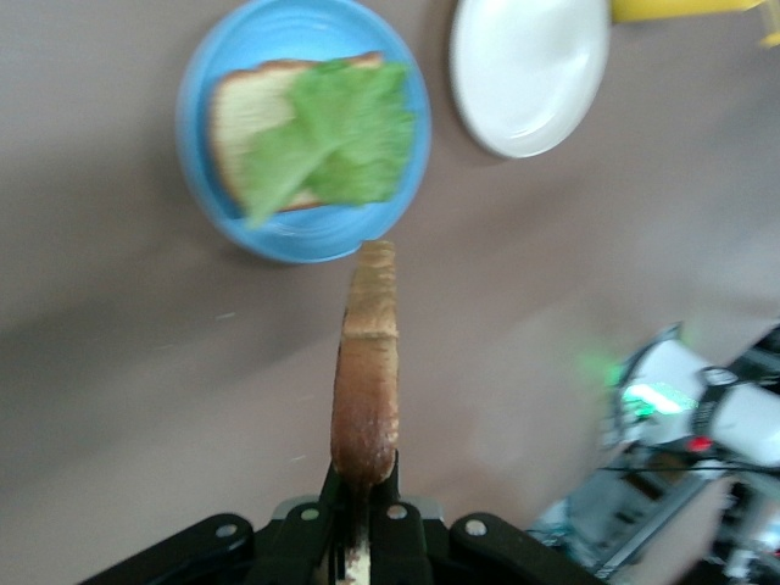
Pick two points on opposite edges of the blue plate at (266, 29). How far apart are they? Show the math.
Real size ≈ 21.1 cm
Opposite edges: (177, 131), (429, 131)
Apparent size = 429 - 177 = 252 px
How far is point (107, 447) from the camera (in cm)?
39.6
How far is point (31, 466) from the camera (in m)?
0.369
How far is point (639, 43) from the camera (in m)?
0.543
